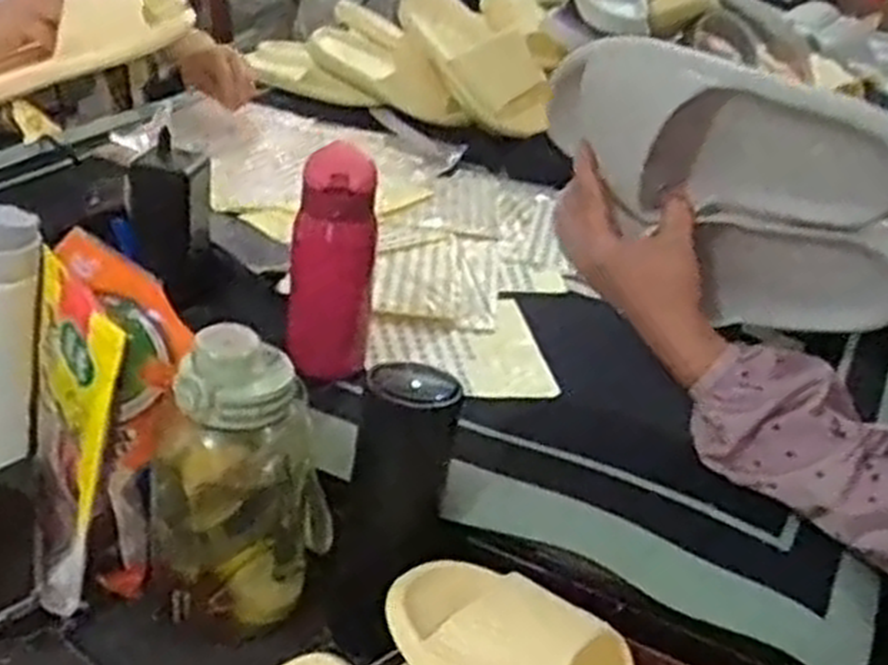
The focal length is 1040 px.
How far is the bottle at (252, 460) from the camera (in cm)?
70.6
